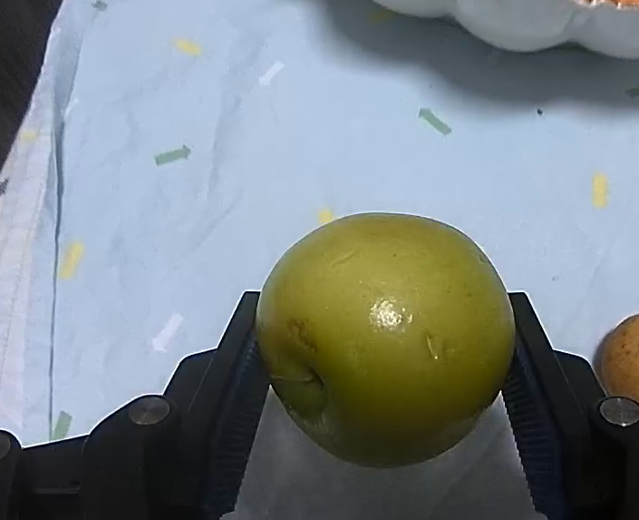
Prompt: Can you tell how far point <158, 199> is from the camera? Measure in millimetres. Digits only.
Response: 200

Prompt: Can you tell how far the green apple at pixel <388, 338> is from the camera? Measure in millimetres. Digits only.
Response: 83

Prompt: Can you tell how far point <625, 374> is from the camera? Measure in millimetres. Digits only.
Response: 131

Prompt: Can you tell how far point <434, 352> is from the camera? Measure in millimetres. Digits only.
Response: 83

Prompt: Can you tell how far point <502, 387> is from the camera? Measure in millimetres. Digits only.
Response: 96

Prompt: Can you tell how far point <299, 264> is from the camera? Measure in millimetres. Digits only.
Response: 94

